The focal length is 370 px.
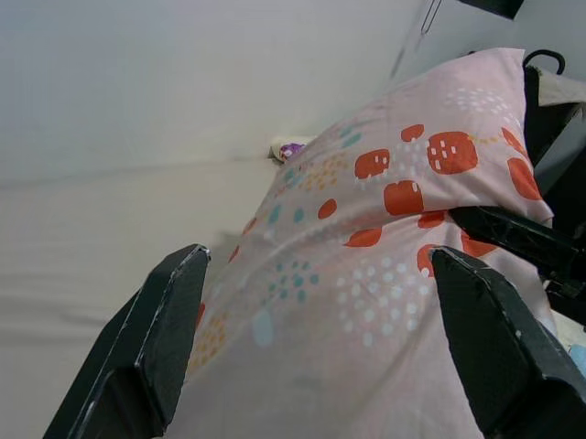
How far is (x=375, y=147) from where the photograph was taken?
298mm

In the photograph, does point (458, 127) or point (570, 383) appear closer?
point (570, 383)

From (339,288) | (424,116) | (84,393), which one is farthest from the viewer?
(424,116)

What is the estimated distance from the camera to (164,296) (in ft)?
0.26

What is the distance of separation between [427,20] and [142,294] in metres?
1.44

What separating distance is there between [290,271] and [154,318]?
0.17 m

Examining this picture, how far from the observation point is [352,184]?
281 millimetres

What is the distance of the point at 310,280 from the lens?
0.23 metres

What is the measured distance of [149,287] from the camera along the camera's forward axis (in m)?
0.08

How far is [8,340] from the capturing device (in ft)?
1.69

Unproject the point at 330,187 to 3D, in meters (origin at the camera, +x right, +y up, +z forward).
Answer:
(0.026, 0.024, 0.293)

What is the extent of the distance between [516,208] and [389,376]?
142mm

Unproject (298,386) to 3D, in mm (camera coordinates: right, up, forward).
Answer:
(1, -83, 183)

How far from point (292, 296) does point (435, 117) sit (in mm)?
182

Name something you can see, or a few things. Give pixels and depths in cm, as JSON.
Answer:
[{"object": "pillow", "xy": [367, 274], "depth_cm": 21.8}]

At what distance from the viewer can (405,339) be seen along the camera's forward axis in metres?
0.19

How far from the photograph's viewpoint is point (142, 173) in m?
0.87

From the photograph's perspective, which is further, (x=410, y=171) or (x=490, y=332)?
(x=410, y=171)
